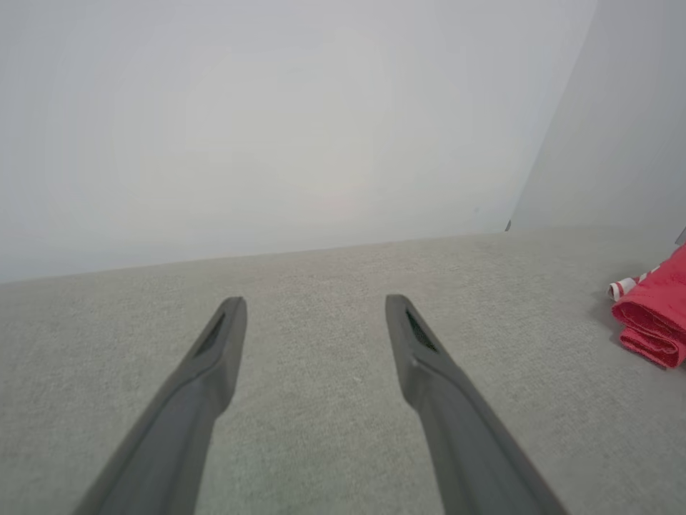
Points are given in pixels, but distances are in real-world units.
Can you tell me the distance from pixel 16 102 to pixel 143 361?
337 millimetres

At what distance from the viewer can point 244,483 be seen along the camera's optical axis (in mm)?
167

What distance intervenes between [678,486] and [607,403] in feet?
0.173

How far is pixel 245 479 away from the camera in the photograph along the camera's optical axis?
0.552ft

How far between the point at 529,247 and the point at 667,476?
266 millimetres

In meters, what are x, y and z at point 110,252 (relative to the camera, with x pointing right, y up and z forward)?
(-0.316, 0.007, 0.455)

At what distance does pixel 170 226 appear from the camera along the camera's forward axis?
469 mm

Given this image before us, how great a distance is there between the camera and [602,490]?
0.617ft

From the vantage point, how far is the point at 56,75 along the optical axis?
0.335 meters

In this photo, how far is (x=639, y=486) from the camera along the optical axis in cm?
19.2

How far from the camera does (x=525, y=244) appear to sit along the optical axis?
431mm

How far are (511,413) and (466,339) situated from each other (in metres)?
0.060

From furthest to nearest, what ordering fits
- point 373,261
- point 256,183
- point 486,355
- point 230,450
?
1. point 256,183
2. point 373,261
3. point 486,355
4. point 230,450

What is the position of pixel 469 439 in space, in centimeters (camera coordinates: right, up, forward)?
(2.2, -3.2, 6.4)

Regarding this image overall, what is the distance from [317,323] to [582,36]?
0.658 meters

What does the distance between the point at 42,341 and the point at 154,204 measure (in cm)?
26.0

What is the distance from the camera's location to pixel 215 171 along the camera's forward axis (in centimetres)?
45.5

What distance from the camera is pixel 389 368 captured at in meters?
0.235

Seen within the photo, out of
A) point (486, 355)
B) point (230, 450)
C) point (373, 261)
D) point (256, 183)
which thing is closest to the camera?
point (230, 450)

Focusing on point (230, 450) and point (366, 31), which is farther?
point (366, 31)

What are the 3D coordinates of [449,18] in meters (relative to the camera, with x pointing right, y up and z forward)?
(0.144, 0.322, 0.465)

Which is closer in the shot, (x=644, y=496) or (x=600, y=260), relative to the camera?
(x=644, y=496)

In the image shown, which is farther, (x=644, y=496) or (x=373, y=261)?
(x=373, y=261)
